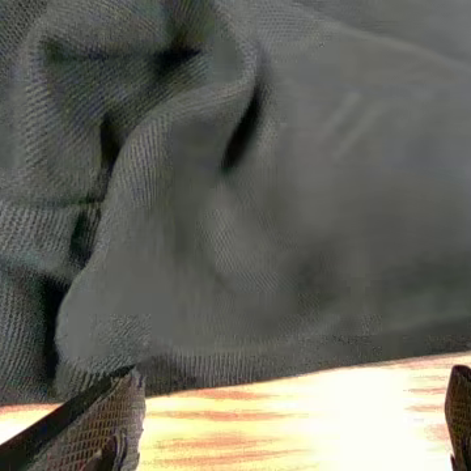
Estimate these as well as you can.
### Vertical offset of the black fabric located at 224,191 w.r.t. gripper axis, tool frame. Report lengths in m. Roughly is fine.
up: 0.03 m

### So is the black fabric located at 224,191 left of the fingers, or right of them?
left

### Is the black fabric located at 224,191 beyond where the jaws end up after a 0.1 m advance along their pointing direction?
nope

